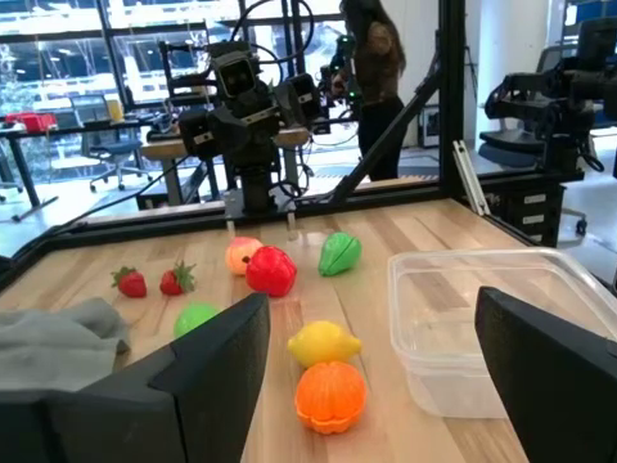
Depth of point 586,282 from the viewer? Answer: 331 millimetres
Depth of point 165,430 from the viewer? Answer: 57 millimetres
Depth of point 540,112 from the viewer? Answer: 775 millimetres
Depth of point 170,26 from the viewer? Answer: 4071 millimetres
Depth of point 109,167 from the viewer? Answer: 4657 millimetres
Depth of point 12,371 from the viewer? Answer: 332 millimetres
